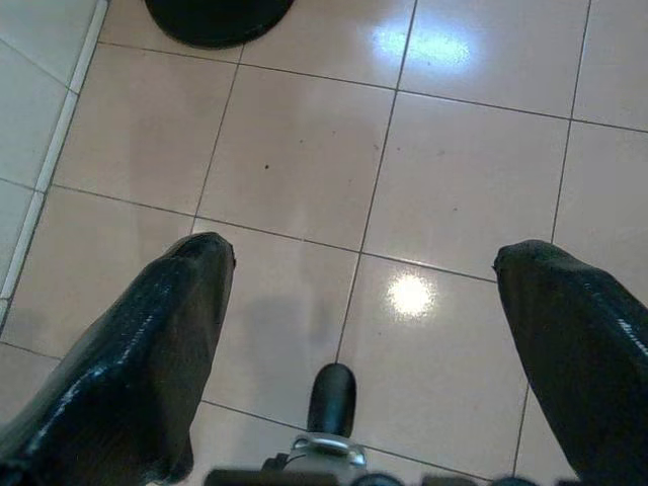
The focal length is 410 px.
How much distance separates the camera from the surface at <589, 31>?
approx. 71.0 cm

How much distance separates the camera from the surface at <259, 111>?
approx. 73.8 cm

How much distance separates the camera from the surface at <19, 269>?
approx. 72.9 cm

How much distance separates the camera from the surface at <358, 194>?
approx. 69.4 cm

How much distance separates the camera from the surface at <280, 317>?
approx. 66.9 cm

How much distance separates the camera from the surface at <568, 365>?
approx. 7.3 cm

